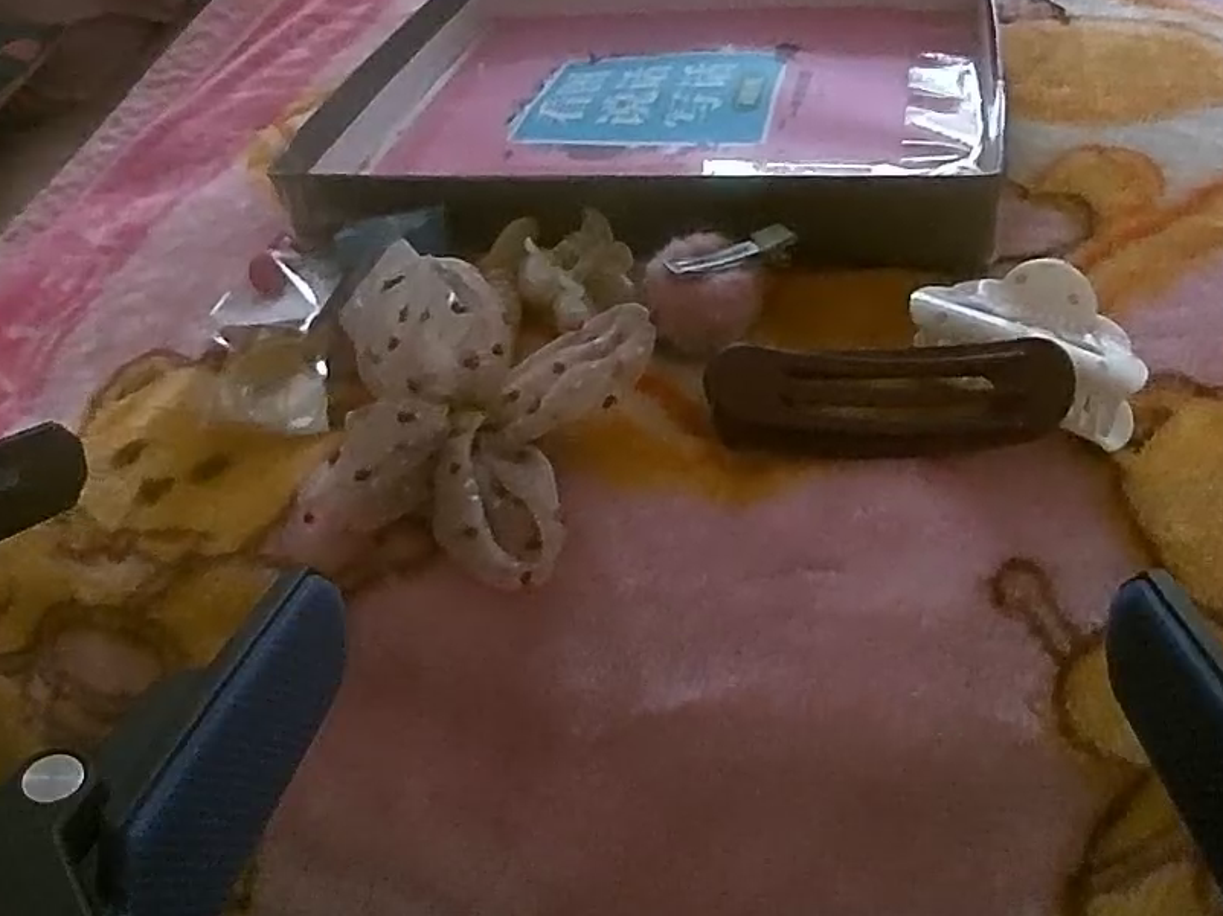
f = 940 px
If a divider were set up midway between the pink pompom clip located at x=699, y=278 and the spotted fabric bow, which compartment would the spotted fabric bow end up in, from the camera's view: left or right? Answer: left
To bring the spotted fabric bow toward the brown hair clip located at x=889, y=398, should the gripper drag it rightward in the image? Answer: yes
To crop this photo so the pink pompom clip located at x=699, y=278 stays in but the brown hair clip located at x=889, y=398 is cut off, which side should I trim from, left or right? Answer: right
